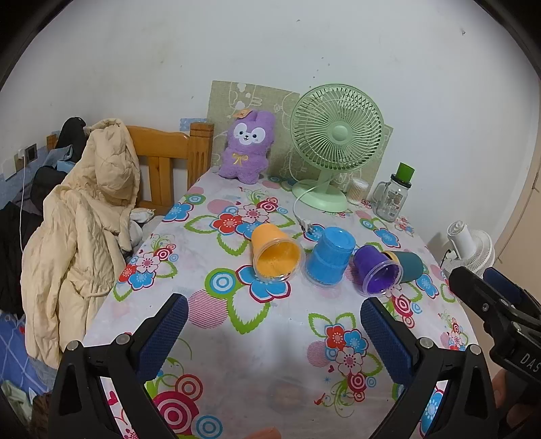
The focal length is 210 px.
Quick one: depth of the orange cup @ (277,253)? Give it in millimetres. 336 millimetres
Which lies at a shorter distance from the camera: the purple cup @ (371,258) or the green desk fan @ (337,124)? The purple cup
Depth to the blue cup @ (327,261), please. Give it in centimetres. 29.8 centimetres
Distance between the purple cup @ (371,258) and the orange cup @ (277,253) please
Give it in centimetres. 15.7 centimetres
